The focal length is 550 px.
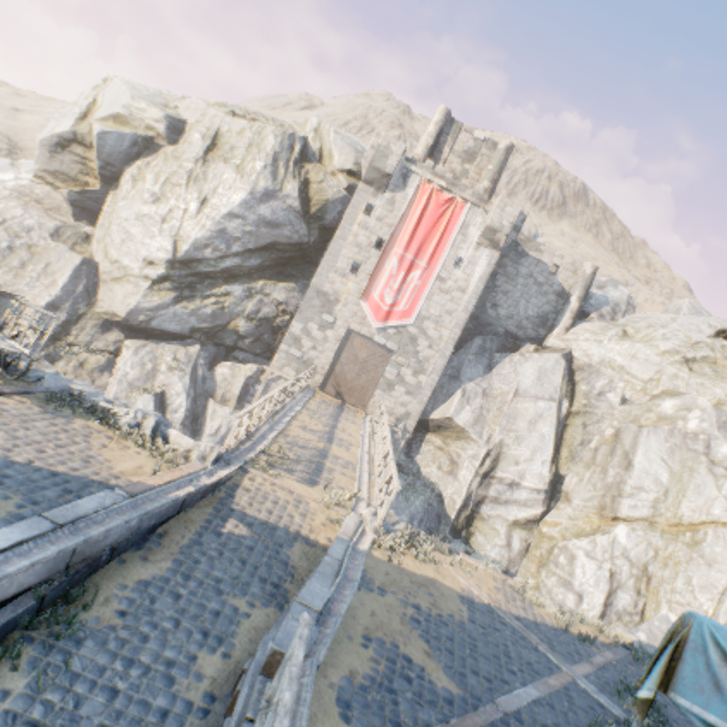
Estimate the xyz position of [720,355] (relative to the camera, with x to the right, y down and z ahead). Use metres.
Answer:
(21.43, -0.49, 31.00)

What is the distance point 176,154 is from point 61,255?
8846mm

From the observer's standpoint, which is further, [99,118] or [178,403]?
[99,118]

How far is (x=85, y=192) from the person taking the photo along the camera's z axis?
35.0 metres

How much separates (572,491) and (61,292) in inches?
1161

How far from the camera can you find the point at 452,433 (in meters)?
32.0

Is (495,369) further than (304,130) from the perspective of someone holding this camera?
No

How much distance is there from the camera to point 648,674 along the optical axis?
721 cm

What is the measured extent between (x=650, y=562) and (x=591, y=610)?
3364 millimetres

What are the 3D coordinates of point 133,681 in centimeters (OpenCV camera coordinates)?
(-306, 428, 787)

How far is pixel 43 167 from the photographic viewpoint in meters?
36.3

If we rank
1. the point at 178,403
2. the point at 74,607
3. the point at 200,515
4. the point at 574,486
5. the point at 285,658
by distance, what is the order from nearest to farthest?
the point at 285,658 → the point at 74,607 → the point at 200,515 → the point at 574,486 → the point at 178,403

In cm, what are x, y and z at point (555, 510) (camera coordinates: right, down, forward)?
(1026, 778, 2847)

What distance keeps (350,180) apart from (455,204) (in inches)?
294

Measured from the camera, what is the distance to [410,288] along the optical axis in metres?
31.7

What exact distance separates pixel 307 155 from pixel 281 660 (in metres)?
32.6

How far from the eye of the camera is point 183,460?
12641 mm

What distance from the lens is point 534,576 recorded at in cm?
2684

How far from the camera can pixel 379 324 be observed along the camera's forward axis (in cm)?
3179

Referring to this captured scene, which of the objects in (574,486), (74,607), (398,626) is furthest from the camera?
(574,486)

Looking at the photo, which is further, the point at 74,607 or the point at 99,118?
the point at 99,118

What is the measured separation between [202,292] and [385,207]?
37.5 ft

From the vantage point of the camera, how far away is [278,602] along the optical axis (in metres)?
10.4
